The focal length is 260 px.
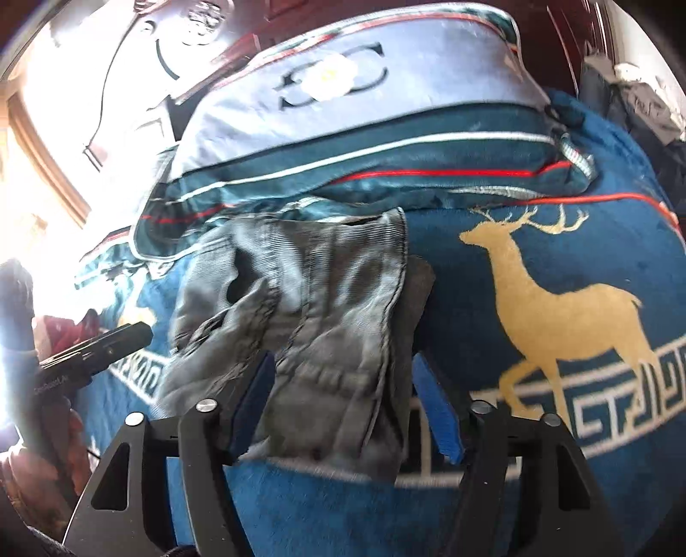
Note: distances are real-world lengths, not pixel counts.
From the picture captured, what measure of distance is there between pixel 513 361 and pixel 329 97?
37.0 centimetres

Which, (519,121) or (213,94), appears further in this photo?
(213,94)

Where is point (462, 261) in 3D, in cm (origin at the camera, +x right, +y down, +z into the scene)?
(10.4, -2.1, 21.0)

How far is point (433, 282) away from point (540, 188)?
6.54 inches

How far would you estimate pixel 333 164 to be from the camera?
30.2 cm

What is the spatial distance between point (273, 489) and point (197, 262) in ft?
0.70

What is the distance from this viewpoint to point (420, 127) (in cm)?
24.4

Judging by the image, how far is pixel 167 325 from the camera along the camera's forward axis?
31.0cm

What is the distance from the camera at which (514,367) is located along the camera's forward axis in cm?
14.9

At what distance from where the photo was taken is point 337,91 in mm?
289

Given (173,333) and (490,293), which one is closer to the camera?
(490,293)

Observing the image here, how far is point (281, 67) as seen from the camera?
0.33 metres

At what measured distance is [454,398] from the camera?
7.7 centimetres

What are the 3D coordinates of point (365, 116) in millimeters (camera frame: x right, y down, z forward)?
(29, -209, 277)

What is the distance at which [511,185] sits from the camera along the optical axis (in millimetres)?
216

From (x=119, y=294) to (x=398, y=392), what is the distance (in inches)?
24.25

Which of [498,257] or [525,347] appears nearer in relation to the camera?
[525,347]

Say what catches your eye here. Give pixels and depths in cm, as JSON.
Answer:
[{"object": "pants", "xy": [309, 309], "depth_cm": 18.2}]
